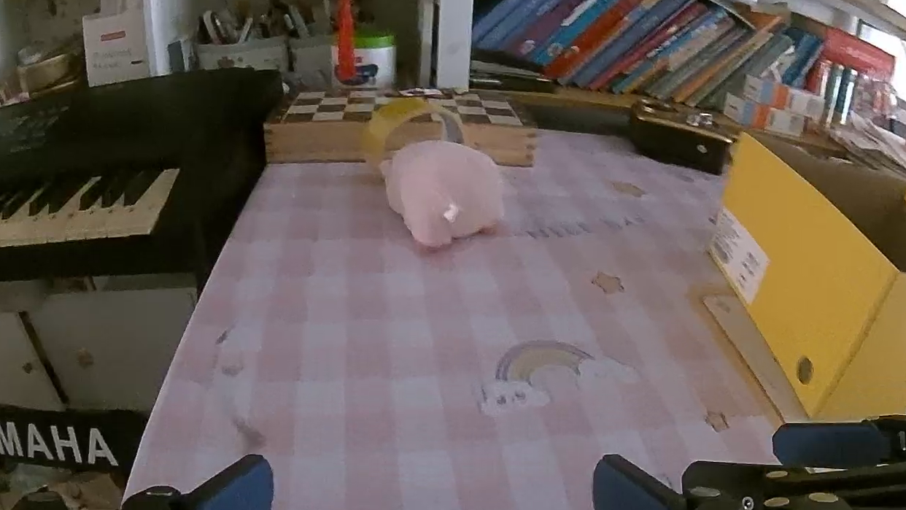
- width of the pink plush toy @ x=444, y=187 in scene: 8.7 centimeters.
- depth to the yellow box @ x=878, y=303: 22.7 centimeters.
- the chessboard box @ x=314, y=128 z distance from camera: 52.1 centimeters.
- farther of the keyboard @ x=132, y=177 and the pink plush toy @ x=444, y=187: The keyboard.
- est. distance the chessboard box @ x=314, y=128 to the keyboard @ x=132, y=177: 19.5 centimeters.
